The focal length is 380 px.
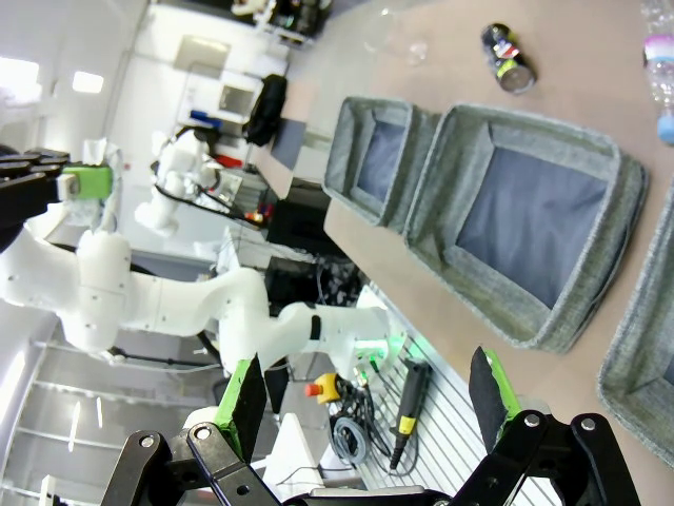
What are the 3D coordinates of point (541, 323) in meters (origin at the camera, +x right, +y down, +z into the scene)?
(0.232, 0.070, 0.393)

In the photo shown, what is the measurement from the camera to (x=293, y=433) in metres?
1.079

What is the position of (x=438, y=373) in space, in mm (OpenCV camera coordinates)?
(208, 228, 750)

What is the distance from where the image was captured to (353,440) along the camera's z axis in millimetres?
939

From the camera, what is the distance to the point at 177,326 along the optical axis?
705 mm

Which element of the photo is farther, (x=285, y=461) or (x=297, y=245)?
(x=297, y=245)

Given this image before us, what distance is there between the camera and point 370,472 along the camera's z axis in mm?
872

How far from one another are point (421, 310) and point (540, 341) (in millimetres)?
299

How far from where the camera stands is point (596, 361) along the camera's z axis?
1.075 feet

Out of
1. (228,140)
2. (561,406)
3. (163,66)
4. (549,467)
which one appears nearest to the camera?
(549,467)

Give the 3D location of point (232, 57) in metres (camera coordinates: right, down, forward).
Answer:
(-1.547, -3.017, 5.040)

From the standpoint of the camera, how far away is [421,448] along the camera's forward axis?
0.743 meters

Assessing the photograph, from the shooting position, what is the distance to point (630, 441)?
26.7cm

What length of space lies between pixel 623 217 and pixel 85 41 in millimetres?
4340

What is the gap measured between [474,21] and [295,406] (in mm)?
1762

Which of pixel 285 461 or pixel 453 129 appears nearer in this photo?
pixel 453 129

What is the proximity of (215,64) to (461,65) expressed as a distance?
5.476m

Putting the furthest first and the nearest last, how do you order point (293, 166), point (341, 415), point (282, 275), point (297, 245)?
point (282, 275), point (297, 245), point (293, 166), point (341, 415)

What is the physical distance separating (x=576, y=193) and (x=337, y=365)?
0.706 meters

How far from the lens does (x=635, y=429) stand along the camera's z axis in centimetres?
21.0

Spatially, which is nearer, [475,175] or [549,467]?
[549,467]

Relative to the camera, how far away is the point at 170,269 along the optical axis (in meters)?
4.860

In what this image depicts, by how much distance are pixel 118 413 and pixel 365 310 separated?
9.891ft
